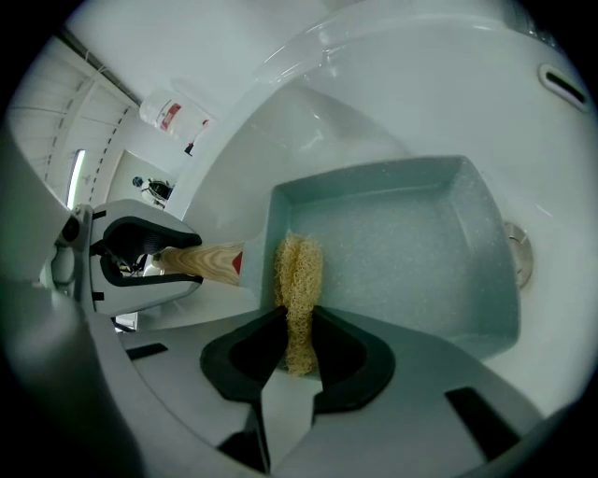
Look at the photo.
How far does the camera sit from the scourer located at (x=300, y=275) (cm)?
around 10.2 centimeters
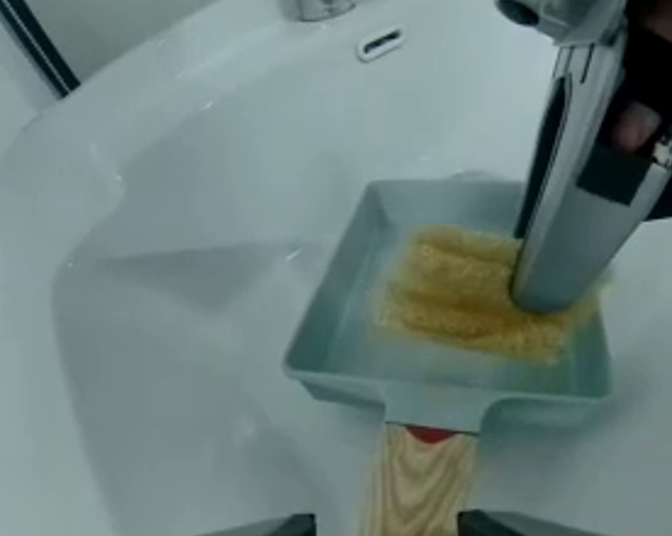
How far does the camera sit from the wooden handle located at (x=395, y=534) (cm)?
around 9.3 centimeters
